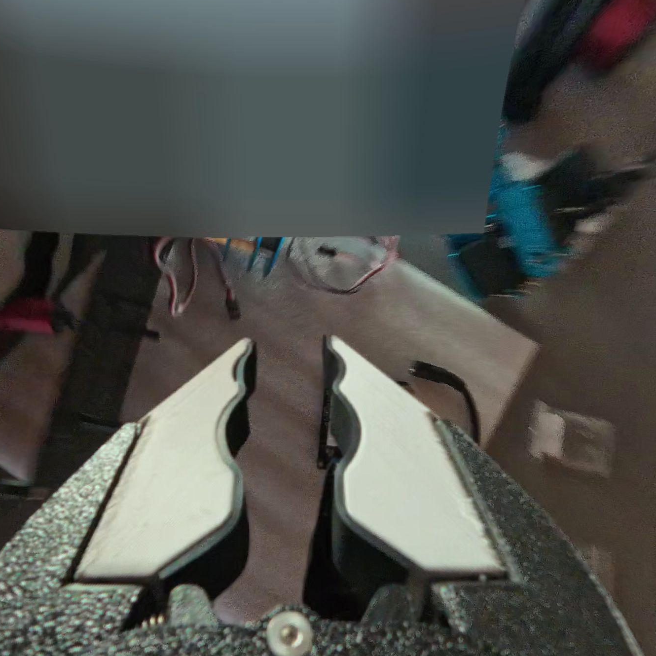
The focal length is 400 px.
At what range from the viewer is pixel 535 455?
288 millimetres

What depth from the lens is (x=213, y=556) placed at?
62 millimetres

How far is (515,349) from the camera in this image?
316mm

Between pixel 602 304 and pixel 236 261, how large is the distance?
293 mm

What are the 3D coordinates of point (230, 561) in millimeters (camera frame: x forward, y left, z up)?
(66, 18, -43)

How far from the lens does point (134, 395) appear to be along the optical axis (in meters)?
0.259

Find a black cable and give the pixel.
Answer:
(460, 383)

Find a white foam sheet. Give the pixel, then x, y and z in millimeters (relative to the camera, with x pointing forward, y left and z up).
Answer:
(411,313), at (314, -61, 7)

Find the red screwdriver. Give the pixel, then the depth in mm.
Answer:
(16, 315), 213 mm

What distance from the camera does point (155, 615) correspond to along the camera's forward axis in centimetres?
5.6

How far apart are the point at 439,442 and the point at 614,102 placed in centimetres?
48.0

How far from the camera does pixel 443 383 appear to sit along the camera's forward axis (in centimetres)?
29.5

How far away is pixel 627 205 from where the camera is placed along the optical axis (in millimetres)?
388

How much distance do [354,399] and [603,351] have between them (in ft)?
1.010

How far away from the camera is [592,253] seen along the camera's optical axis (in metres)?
0.363

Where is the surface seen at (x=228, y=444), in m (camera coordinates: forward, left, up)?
(0.088, 0.024, -0.028)

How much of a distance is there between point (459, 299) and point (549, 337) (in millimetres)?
76
